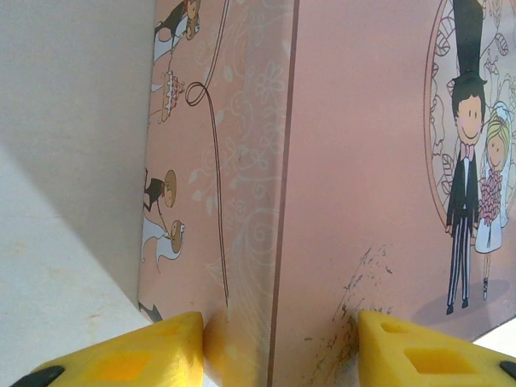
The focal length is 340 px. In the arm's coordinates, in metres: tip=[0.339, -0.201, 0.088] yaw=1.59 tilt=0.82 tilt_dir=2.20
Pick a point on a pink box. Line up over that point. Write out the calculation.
Pink box: at (358, 170)
Going straight down, the gripper lands at: (279, 327)
Offset right in the picture: about 0.016 m
Offset up in the picture: about 0.044 m
Picture right, in the arm's axes = (cos(yaw), sin(yaw)) = (cos(1.59), sin(1.59)) = (-0.019, 1.000)
Picture up, in the arm's axes = (-sin(yaw), cos(yaw)) = (-1.000, -0.019)
Move = offset right * picture right + offset up * picture up = 0.016 * (-0.019, 1.000) + 0.044 * (-1.000, -0.019) = (-0.044, 0.015) m
Goal = tip + move = (0.339, -0.201) + (-0.044, 0.015) = (0.295, -0.186) m
Length of the move = sqrt((-0.044)^2 + 0.015^2) = 0.046 m
Lined up to begin with (within 0.02 m)? 0.046 >= 0.02, so no
